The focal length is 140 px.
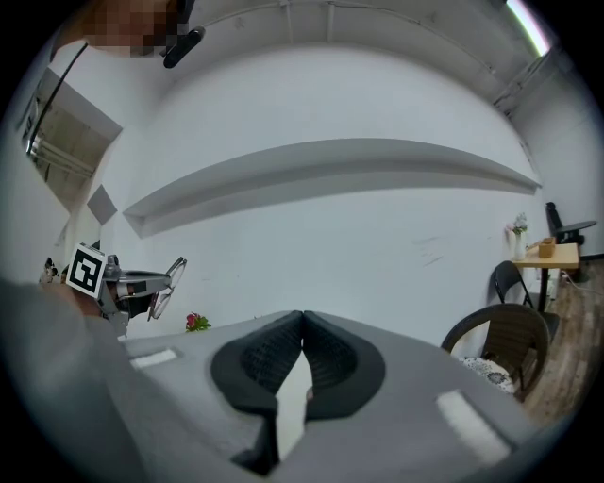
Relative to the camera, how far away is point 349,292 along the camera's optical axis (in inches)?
21.68

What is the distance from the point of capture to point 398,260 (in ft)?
1.82

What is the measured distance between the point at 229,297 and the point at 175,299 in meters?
0.37

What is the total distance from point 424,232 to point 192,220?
115.8cm

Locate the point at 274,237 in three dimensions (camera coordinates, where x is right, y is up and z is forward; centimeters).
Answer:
(-12.3, 1.2, 59.5)

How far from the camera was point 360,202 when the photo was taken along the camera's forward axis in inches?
23.48

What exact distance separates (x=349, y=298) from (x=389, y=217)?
397mm

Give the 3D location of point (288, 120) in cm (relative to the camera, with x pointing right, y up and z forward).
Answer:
(-6.2, 49.8, 48.7)

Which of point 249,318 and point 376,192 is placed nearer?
point 249,318

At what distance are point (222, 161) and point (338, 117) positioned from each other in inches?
20.01

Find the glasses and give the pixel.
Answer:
(169, 287)

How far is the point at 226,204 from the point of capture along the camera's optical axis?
0.63 meters

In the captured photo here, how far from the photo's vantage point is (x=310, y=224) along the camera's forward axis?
59.4 centimetres

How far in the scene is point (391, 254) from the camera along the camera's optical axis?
22.12 inches

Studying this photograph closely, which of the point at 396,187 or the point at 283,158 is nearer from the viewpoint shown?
the point at 283,158

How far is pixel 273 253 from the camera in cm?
58.6

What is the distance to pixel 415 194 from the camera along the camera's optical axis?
0.59 m
